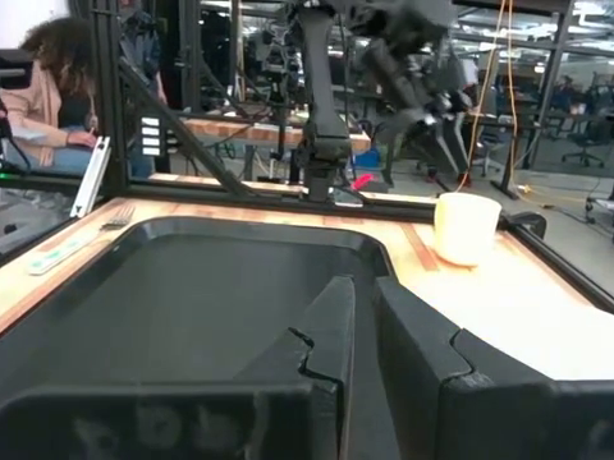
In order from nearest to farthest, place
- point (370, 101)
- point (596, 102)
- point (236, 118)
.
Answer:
point (370, 101) → point (236, 118) → point (596, 102)

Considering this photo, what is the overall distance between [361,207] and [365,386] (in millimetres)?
439

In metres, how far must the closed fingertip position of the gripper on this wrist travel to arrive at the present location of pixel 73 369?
0.329

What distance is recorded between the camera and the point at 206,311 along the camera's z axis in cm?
44.0

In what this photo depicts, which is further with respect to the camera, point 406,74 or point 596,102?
point 596,102

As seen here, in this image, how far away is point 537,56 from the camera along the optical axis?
405.6cm

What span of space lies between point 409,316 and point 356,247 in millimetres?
538

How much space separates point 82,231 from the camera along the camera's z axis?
60.2cm

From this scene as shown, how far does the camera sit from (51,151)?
1849mm

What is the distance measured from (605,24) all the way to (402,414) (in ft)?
17.149

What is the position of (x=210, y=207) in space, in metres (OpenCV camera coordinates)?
(-0.167, -0.039, 0.741)

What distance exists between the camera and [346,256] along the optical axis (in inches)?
23.35

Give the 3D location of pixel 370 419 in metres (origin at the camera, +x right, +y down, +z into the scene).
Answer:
(0.049, 0.146, 0.319)

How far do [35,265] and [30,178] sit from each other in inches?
13.36

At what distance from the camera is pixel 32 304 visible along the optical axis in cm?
42.6

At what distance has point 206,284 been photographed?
1.623 ft

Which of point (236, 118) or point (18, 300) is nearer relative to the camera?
point (18, 300)

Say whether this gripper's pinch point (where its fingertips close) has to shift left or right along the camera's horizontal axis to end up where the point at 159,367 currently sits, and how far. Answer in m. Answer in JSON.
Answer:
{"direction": "left", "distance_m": 0.140}

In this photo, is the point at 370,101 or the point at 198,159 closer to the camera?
the point at 370,101

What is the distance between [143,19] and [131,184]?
1.246 metres

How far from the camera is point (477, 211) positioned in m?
0.572

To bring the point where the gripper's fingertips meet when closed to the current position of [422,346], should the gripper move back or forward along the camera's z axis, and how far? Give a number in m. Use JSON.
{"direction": "back", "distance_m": 0.041}

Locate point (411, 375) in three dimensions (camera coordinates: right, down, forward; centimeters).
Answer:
(1.8, 2.6, 7.3)

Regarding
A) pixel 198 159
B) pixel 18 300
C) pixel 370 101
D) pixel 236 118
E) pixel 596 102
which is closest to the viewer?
pixel 18 300

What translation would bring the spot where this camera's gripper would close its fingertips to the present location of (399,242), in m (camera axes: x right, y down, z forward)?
(0.132, 0.001, 0.556)

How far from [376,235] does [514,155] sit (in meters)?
4.139

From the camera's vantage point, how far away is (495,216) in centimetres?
58.1
